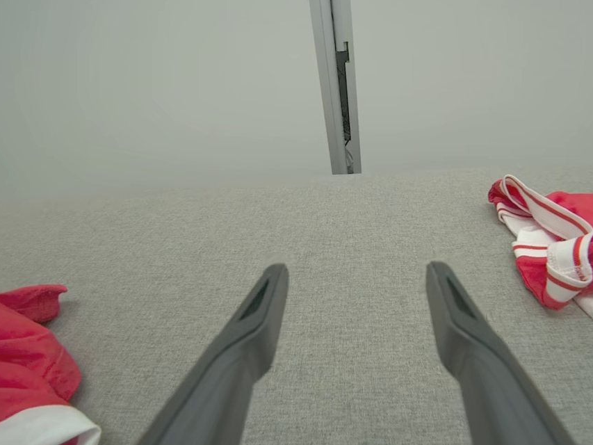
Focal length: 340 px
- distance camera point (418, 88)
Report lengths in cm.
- 62.8 cm.
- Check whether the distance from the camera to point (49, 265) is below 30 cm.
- Nope.
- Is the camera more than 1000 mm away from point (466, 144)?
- Nope.
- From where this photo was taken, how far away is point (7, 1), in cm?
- 68.9 cm.
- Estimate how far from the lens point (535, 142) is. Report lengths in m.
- 0.624 m.
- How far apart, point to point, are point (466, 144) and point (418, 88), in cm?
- 15.4 cm.
